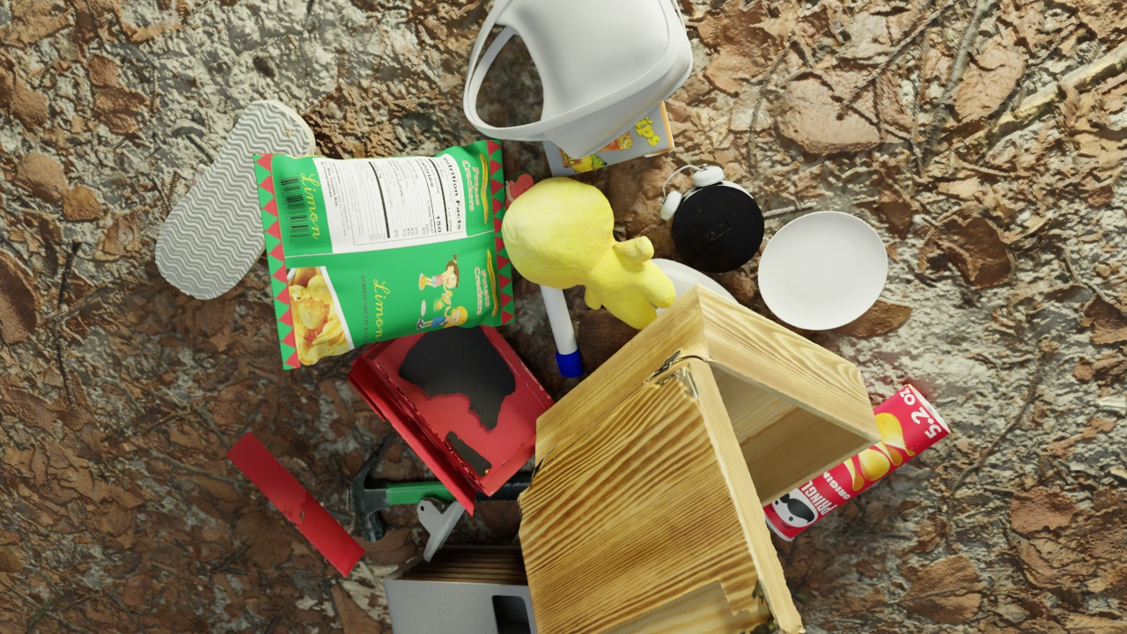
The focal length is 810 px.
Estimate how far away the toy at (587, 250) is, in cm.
82.1
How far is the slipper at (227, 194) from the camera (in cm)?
88.5
